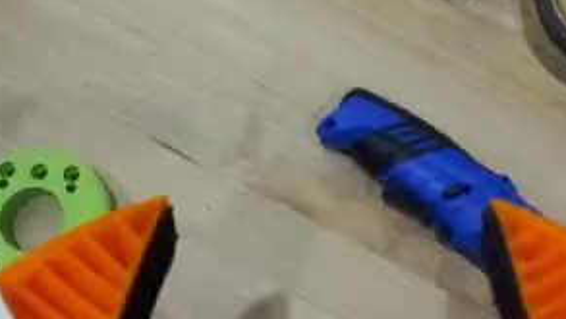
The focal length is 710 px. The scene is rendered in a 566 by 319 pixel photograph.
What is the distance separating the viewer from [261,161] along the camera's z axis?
44.8 cm

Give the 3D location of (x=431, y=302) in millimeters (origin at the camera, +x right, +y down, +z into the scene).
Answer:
(90, 87, 423)

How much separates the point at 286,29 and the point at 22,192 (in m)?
0.197

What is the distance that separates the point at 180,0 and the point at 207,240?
0.542ft

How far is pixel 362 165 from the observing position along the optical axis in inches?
17.01

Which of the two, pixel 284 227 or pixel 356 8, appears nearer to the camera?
pixel 284 227

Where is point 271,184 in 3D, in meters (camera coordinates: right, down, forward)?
(-0.007, 0.016, 0.444)

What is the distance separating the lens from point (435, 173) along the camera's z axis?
1.339 feet

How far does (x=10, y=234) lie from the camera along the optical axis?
426mm

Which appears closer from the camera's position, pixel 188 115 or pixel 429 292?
pixel 429 292

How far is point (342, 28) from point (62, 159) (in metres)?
0.199

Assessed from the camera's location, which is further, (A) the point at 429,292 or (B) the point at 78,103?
(B) the point at 78,103

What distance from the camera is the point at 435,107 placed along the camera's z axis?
46.0 cm

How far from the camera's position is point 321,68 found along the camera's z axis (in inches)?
18.42

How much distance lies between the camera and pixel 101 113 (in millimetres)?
457

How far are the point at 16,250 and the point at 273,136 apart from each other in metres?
0.168

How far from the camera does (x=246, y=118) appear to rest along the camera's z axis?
0.457 metres
